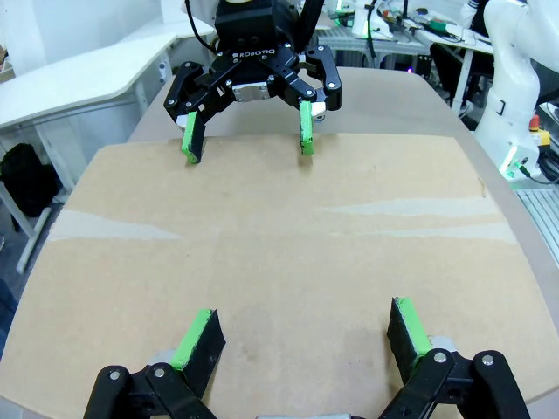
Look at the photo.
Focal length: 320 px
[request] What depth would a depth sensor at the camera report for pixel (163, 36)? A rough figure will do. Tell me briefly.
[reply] Roughly 1.02 m from the viewpoint.
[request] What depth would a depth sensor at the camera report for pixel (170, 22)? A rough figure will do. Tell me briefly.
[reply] Roughly 1.52 m from the viewpoint.
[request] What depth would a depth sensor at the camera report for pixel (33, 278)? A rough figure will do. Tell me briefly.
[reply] Roughly 0.17 m from the viewpoint.
